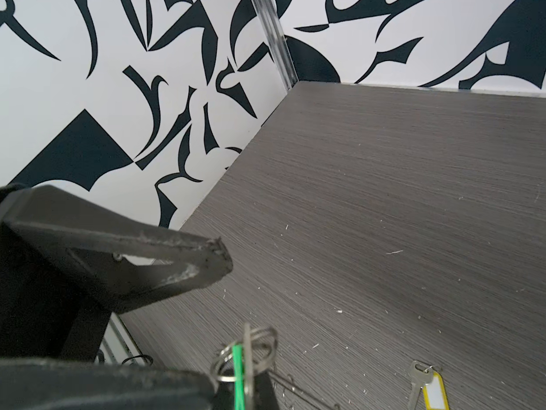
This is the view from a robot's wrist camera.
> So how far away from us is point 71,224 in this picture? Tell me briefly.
From the lens, point 71,224 is about 10.5cm away.
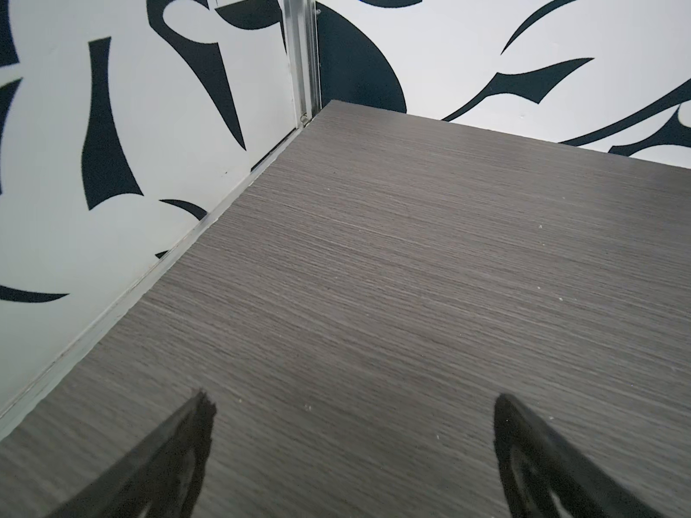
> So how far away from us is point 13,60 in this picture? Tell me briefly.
From the lens, point 13,60 is about 17.0cm away.
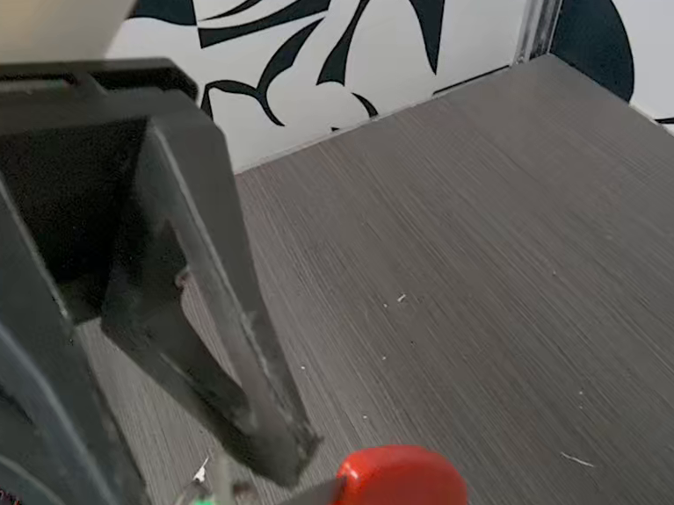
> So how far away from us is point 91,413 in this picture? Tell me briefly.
From the lens, point 91,413 is about 9.9cm away.
